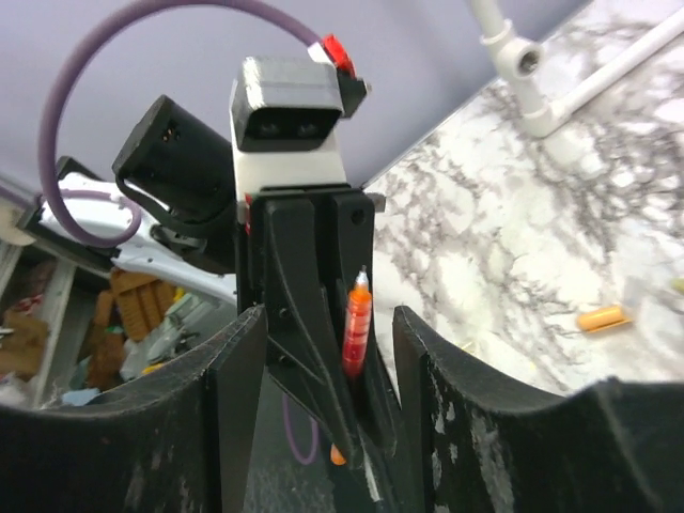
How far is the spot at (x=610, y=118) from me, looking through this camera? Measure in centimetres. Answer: 51.7
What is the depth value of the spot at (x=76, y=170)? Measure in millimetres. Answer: 447
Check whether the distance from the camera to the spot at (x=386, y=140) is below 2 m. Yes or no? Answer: Yes.
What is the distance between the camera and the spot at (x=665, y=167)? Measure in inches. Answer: 17.7
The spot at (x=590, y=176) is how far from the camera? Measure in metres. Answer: 0.497
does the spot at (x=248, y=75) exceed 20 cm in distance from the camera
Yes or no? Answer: No.
